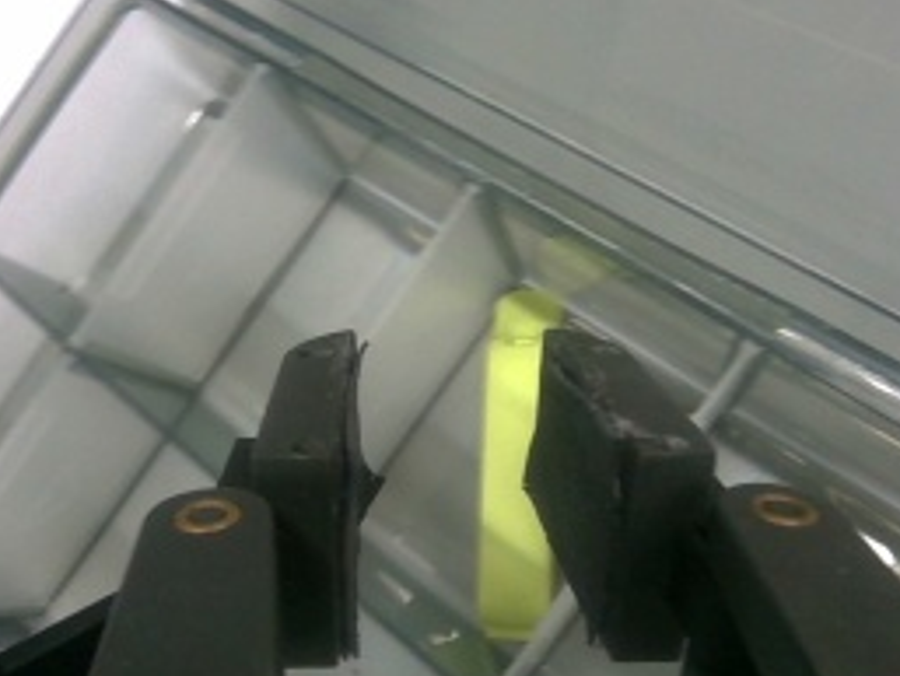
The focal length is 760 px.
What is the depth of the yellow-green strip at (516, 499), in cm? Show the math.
Actual size ≈ 6.5 cm
Opposite edges: (516, 299), (516, 639)
Size in pixels = 639 − 299 = 340 px
Depth = focal length × actual size ÷ size in pixels = 760 × 6.5 ÷ 340 = 14.5 cm
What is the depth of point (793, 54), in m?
0.149
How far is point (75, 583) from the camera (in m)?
0.179
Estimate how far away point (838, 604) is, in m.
0.061
